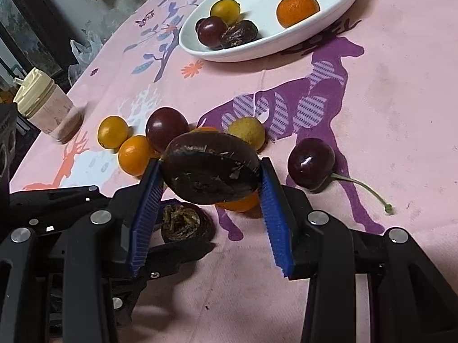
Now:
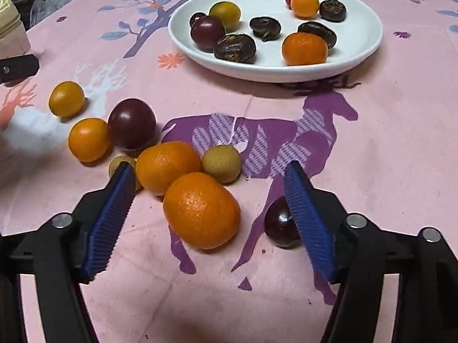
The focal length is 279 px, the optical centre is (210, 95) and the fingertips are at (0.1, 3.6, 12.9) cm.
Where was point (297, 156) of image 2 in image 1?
[314, 105]
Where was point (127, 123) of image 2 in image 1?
[160, 129]
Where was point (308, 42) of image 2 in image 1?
[295, 2]
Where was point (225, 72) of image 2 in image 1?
[236, 59]
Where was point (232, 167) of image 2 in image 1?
[253, 133]
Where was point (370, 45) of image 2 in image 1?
out of view
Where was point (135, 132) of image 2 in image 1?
[170, 135]
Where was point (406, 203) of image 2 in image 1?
[432, 110]
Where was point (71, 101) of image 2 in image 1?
[117, 132]
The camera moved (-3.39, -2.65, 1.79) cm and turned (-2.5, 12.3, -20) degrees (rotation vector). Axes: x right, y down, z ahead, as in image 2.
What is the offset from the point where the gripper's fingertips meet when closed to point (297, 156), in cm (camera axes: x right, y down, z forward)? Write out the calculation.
Match in image 1: (314, 105)
Lens distortion: small
With the camera's turn undone = (314, 105) rotated by (2.5, -12.3, 20) degrees = (244, 116)
Disparity in x = 244 − 297 = -53 px
Pixels from centre = 244 − 210 = 34 px
Depth = (focal length × move right − pixels from centre × move ahead) / disparity = (279 × (-3.39) − 34 × 1.79) / (-53) = (-945.81 − 60.86) / (-53) = -1006.67 / (-53) = 19.0 cm
Right of the camera ≈ 6.3 cm
Down from the camera ≈ 4.4 cm
From the fingertips = (right, down, depth) − fingertips = (6.3, 4.4, 19.0) − (0.1, 3.6, 12.9) = (6.2, 0.8, 6.1) cm
Is that point where the fingertips would close? no
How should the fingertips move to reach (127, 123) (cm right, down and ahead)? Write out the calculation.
Match in image 1: (160, 129)
Lens distortion: small
With the camera's turn undone = (160, 129) rotated by (2.5, -12.3, 20) degrees = (89, 88)
Disparity in x = 89 − 127 = -38 px
Pixels from centre = 89 − 210 = -121 px
Depth = (focal length × move right − pixels from centre × move ahead) / disparity = (279 × (-3.39) − (-121) × 1.79) / (-38) = (-945.81 − (-216.59)) / (-38) = -729.22 / (-38) = 19.2 cm
Right of the camera ≈ -5.9 cm
Down from the camera ≈ 2.0 cm
From the fingertips = (right, down, depth) − fingertips = (-5.9, 2.0, 19.2) − (0.1, 3.6, 12.9) = (-6.0, -1.6, 6.3) cm
Is that point where the fingertips would close? no
